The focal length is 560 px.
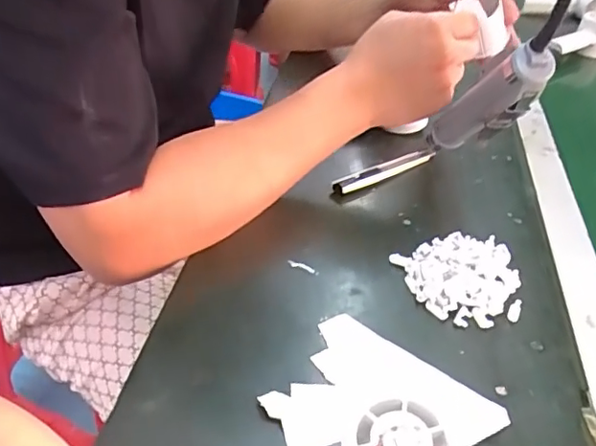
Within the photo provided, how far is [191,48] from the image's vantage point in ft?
2.298

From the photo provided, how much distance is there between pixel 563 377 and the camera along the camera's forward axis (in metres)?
0.404

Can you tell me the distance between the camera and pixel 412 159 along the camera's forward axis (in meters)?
0.614

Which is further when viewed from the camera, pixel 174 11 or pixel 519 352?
pixel 174 11

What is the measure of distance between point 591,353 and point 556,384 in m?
0.044

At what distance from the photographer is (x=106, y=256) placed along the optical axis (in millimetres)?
432

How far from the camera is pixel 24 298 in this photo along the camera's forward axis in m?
0.618

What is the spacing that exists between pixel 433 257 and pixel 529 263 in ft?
0.283

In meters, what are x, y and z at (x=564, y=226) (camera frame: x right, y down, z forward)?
(0.252, 0.004, 0.554)

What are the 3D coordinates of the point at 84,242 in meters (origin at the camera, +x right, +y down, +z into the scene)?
(-0.166, 0.015, 0.426)

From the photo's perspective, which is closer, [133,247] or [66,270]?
[133,247]

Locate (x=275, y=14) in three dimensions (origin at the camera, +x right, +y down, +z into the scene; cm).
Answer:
(-3.4, -30.2, 82.6)

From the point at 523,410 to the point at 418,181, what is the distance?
292mm

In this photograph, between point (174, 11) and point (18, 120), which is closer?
point (18, 120)

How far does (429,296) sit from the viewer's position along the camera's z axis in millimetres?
446

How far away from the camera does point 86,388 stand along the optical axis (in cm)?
60.4

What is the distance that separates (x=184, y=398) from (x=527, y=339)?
0.256 meters

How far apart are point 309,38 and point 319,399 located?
0.669 meters

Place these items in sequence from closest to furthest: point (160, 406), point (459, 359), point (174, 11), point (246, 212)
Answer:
point (160, 406) < point (459, 359) < point (246, 212) < point (174, 11)

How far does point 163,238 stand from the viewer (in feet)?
1.423

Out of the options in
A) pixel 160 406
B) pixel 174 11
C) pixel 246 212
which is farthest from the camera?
pixel 174 11

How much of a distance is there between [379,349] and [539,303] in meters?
0.151

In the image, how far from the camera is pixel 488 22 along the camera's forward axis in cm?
63.4
